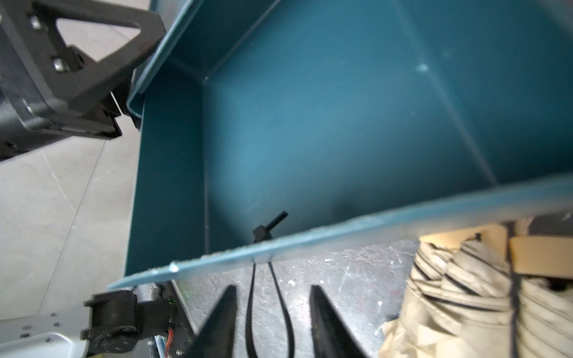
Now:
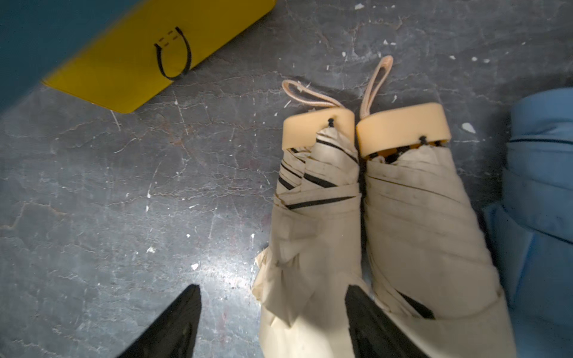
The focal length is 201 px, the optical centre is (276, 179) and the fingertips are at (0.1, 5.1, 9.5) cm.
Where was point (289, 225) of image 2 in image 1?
[427, 314]
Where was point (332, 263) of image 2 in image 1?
out of view
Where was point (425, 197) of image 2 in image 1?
out of view
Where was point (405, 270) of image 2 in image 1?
out of view
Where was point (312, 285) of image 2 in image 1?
out of view
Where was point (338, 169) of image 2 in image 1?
[485, 282]
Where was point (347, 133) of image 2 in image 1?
[498, 247]
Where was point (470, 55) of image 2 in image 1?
out of view
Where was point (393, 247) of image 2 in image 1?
out of view
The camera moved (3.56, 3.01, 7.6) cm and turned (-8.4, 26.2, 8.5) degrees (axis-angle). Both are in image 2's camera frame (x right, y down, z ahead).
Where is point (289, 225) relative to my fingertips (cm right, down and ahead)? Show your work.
Match in image 1: (427, 314)
Lens distortion: small
With the camera's turn undone = (427, 314) rotated by (8.4, -26.2, -8.5) degrees = (320, 242)
Parallax in x = 320 - 289 = 31 px
Pixels from centre = 320 - 276 = 44 px
Depth = (focal length · move right - pixels from centre · move ahead) / parallax = (201 · 3.56 - 44 · 7.6) / 31 = (715.56 - 334.4) / 31 = 381.16 / 31 = 12.3 cm
Right of the camera ≈ 0.8 cm
Down from the camera ≈ 2.6 cm
Offset = (right, down, depth) - fingertips = (0.8, 2.6, 12.3) - (0.1, 5.1, 9.5) = (0.7, -2.5, 2.8) cm
If I closed now, would that point be between the fingertips? no
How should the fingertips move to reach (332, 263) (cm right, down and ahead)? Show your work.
Match in image 1: out of view, so can't triangulate
Estimated depth ≈ 11.6 cm
Right of the camera ≈ 3.3 cm
Down from the camera ≈ 4.6 cm
Offset = (right, down, depth) - fingertips = (3.3, 4.6, 11.6) - (0.1, 5.1, 9.5) = (3.2, -0.5, 2.1) cm
If I closed now, would that point be between the fingertips? no
